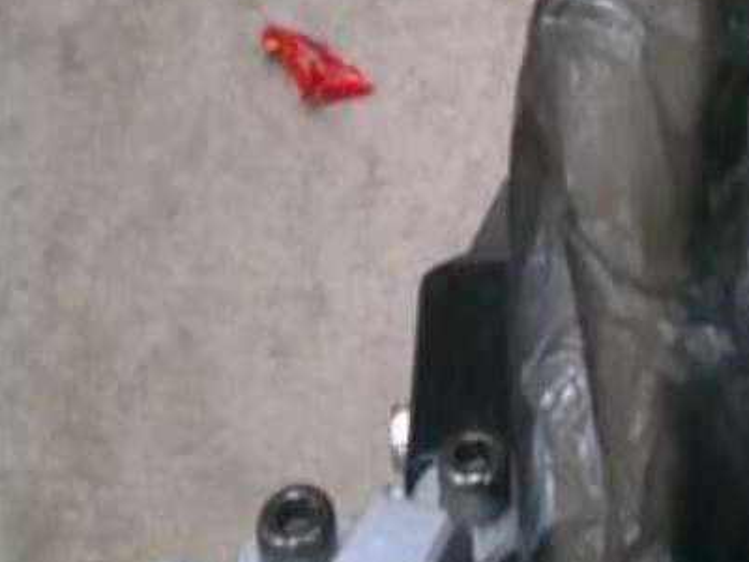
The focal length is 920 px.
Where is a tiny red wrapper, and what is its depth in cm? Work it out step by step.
Position in the image: (324, 75)
Opposite edges: (262, 33), (349, 98)
Apparent size = √((349 − 262)² + (98 − 33)²) = 109 px
True size ≈ 7.6 cm
Distance from the camera = focal length × true size / apparent size = 920 × 7.6 / 109 = 64.1 cm
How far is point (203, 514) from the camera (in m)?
0.511
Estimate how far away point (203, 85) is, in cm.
65.4
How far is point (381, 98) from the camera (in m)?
0.651
